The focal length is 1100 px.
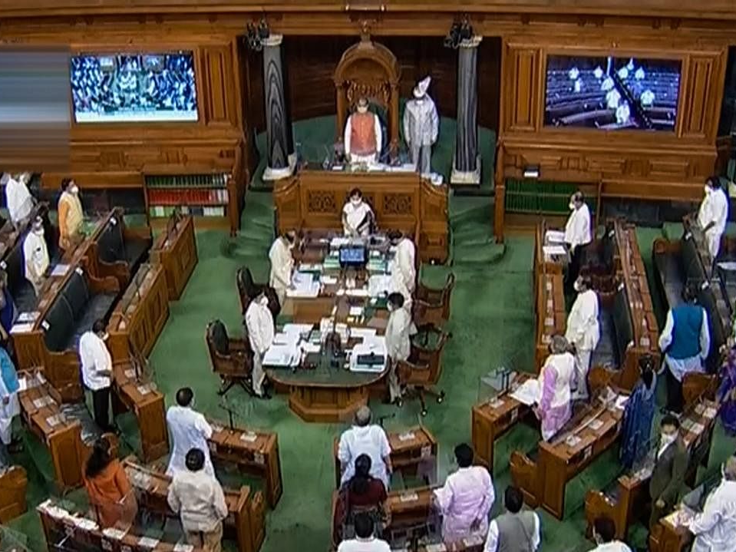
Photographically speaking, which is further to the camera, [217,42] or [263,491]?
[217,42]

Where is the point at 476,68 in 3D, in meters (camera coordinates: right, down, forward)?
(1.66, -3.15, 16.74)

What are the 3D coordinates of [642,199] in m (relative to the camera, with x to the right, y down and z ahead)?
(3.99, -1.10, 16.00)

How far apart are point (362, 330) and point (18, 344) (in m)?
3.83

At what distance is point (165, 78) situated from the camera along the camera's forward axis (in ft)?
53.1

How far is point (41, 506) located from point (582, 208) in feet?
24.5

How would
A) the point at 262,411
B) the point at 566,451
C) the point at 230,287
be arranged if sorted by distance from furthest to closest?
the point at 230,287 → the point at 262,411 → the point at 566,451

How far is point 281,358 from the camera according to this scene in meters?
12.0

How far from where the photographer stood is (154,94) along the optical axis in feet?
53.5

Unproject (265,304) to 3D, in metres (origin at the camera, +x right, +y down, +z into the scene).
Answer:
(-1.11, 0.31, 12.03)

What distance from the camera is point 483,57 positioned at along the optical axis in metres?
17.9

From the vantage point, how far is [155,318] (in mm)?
13740

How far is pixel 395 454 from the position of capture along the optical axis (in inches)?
419

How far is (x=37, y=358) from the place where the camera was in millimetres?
12397

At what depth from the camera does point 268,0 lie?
1553 cm

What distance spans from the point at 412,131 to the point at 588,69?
2.64 metres

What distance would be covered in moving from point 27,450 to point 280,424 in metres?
2.69

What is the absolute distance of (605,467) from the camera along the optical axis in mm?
11317

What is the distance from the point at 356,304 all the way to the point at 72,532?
15.2 ft

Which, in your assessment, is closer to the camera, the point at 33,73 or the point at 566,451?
the point at 566,451

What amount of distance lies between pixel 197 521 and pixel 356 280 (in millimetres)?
4778

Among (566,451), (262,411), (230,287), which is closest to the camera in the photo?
(566,451)

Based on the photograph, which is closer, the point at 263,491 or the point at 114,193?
the point at 263,491
